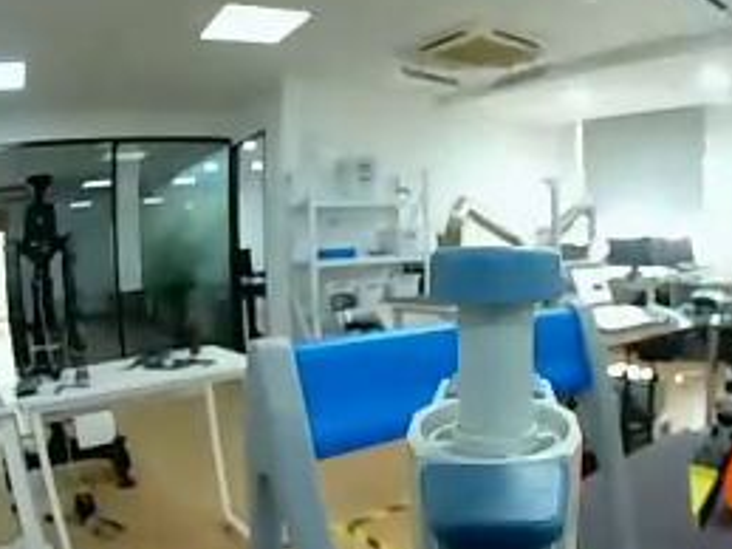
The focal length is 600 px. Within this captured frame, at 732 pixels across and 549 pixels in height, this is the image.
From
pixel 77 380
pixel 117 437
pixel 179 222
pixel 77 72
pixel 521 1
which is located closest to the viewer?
pixel 77 380

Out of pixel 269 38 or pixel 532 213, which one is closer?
pixel 269 38

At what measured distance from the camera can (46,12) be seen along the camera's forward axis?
304.5cm

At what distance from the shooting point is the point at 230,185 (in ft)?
20.24

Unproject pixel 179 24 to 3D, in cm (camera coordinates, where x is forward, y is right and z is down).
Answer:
(361.1, -128.8, -165.7)

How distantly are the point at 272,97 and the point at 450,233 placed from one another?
290.9 centimetres

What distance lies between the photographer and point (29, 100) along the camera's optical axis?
15.112 feet

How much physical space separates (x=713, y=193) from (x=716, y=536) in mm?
5512

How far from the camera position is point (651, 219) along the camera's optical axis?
5677mm

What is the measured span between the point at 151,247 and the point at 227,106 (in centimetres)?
158.2

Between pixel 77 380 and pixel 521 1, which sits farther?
pixel 521 1

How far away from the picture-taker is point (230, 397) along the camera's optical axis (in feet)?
15.05

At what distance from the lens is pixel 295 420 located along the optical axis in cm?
32.9

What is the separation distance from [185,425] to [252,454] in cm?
371.7

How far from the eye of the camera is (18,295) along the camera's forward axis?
2.78 m

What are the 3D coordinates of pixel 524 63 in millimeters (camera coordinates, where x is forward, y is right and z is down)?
(4663, 1237, -1782)

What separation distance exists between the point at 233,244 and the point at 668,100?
459.1 centimetres

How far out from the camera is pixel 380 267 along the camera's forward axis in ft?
17.44

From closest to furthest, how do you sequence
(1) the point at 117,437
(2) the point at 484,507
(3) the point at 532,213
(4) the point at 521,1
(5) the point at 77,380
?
1. (2) the point at 484,507
2. (5) the point at 77,380
3. (1) the point at 117,437
4. (4) the point at 521,1
5. (3) the point at 532,213

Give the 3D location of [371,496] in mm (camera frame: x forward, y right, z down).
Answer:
(2541, 4, 978)

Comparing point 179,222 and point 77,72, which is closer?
point 77,72

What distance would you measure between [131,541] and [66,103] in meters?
4.28

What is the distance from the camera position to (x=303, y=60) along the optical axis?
4.65 m
